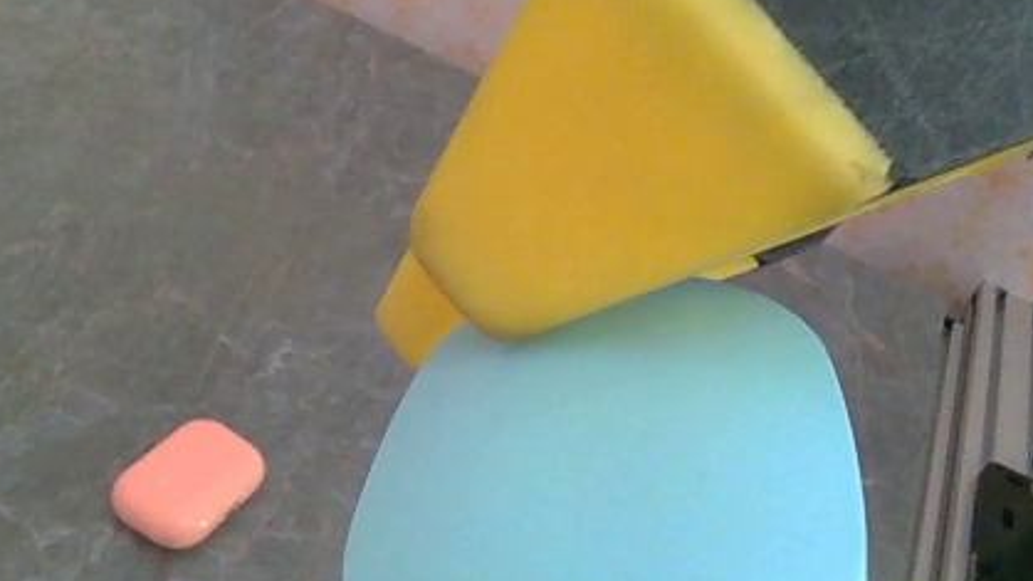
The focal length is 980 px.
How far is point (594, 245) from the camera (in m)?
0.086
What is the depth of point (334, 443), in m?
0.467
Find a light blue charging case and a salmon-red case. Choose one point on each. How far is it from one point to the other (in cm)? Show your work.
Light blue charging case: pixel (619, 542), depth ≈ 7.1 cm
Salmon-red case: pixel (186, 480), depth ≈ 40.8 cm
Offset in the image plane ≈ 17.1 cm
Depth offset = 40.8 − 7.1 = 33.7 cm
Distance = √(offset in the image plane² + depth offset²) = √(17.1² + 33.7²) = 37.8 cm
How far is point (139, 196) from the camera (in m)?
0.562
